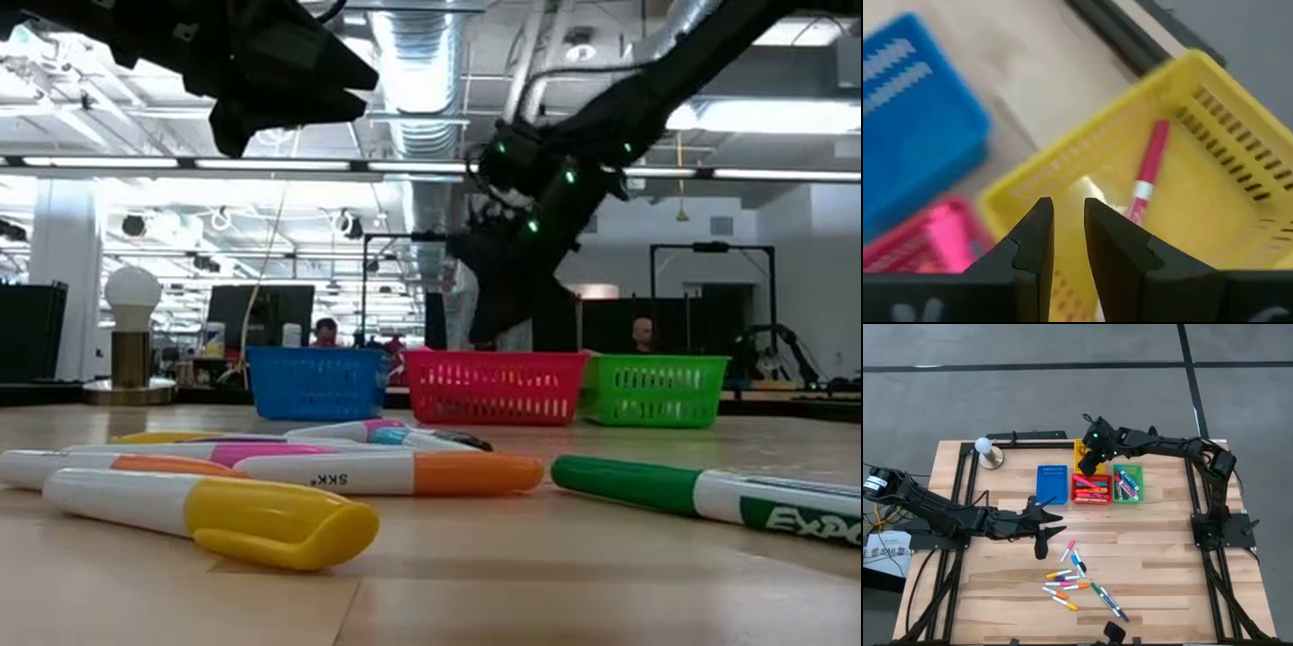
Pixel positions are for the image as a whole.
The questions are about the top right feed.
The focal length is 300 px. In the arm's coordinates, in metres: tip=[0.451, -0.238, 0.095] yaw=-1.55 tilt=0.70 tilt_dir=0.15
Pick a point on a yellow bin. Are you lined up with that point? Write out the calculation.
Yellow bin: at (1225, 173)
Spot straight below the gripper: (1071, 231)
Error right in the picture ≈ 0.102 m
Error up in the picture ≈ 0.035 m
Picture right, in the arm's axes = (cos(yaw), sin(yaw)) = (cos(-1.55), sin(-1.55)) = (0.021, -1.000)
Picture up, in the arm's axes = (-sin(yaw), cos(yaw)) = (1.000, 0.021)
Move = error right × picture right + error up × picture up = 0.102 × (0.021, -1.000) + 0.035 × (1.000, 0.021) = (0.037, -0.101) m
Goal = tip + move = (0.451, -0.238) + (0.037, -0.101) = (0.488, -0.339) m
Length of the move = √(0.037² + (-0.101)²) = 0.108 m
Lined up (within 0.02 m)? 0.108 ≥ 0.02, so no
